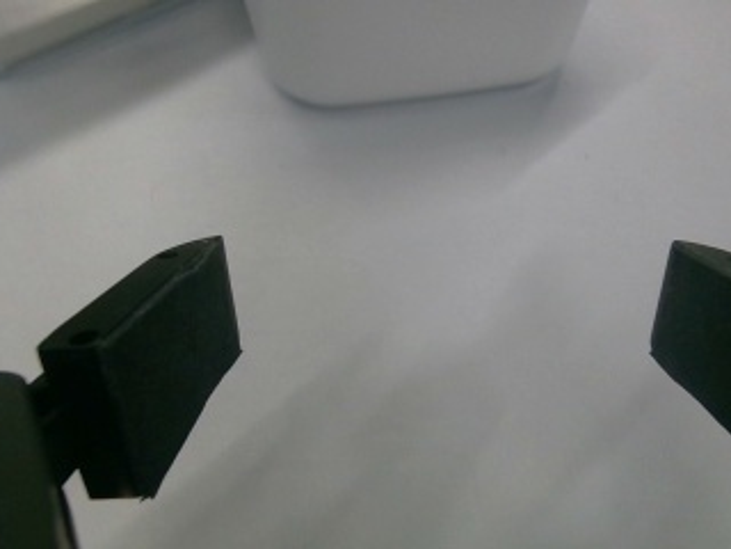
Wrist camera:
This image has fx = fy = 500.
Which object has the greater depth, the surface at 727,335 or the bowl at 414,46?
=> The farther one is the bowl at 414,46.
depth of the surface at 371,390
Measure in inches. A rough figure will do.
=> The surface at 371,390 sits about 5 inches away.
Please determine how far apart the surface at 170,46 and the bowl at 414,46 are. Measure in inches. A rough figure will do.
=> I'd say 4 inches.
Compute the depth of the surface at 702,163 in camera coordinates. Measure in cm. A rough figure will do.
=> 16 centimetres.
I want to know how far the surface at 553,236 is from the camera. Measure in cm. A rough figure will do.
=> About 15 centimetres from the camera.
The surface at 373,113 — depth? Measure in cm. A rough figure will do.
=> Depth: 18 centimetres.
